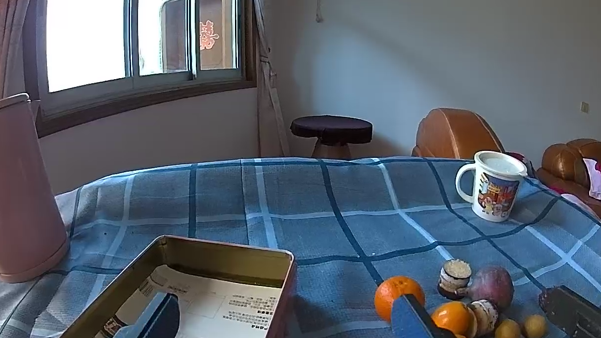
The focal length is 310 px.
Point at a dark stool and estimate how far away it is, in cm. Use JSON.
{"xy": [334, 132], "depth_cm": 209.9}
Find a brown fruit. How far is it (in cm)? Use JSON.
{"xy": [507, 333], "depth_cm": 20.1}
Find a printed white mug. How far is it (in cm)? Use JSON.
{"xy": [498, 172], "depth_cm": 38.4}
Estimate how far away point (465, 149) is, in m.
1.19
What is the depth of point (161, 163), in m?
1.55
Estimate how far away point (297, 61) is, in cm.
248.4
